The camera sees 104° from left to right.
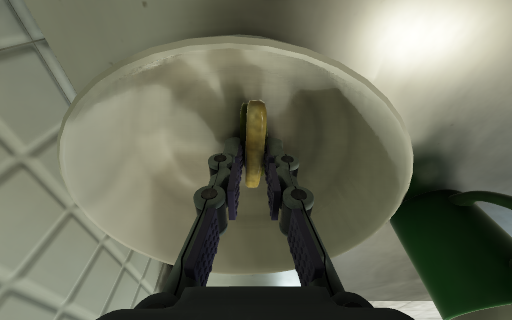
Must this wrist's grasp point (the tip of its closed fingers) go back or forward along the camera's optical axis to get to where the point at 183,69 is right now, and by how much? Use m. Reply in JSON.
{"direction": "back", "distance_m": 0.028}

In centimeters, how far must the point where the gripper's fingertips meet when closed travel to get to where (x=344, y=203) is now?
7.4

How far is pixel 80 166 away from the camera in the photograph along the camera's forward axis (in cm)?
9.5

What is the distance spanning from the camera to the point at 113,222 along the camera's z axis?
0.405 feet

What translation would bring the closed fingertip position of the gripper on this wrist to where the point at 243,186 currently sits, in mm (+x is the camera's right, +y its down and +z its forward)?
(-10, 23, 52)

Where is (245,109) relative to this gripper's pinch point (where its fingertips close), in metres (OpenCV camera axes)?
(-0.005, -0.034, -0.016)

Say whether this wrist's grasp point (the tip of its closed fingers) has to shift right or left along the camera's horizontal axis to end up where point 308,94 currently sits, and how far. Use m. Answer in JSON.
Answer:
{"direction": "right", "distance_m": 0.036}

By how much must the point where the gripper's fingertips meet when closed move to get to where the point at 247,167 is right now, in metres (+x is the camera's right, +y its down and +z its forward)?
(-0.004, 0.003, 0.002)

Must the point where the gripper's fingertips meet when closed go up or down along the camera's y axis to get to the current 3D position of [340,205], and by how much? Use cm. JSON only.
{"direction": "down", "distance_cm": 3.2}

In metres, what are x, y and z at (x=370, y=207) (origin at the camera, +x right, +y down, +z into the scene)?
(0.072, 0.030, 0.125)

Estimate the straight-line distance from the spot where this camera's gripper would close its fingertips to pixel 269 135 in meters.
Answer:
0.03

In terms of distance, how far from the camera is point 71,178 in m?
0.09

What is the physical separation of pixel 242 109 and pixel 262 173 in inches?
2.24

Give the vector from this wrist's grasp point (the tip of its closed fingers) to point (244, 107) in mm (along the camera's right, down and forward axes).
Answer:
(-5, -35, -17)

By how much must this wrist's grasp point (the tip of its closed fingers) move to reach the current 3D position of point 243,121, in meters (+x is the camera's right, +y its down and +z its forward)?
(-0.006, -0.027, -0.012)

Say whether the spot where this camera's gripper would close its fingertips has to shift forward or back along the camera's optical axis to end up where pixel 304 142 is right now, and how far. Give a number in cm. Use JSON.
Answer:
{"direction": "forward", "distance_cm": 1.9}

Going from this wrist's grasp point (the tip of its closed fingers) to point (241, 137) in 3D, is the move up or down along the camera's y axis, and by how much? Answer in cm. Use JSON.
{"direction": "up", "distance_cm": 1.8}

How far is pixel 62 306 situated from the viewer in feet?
0.95
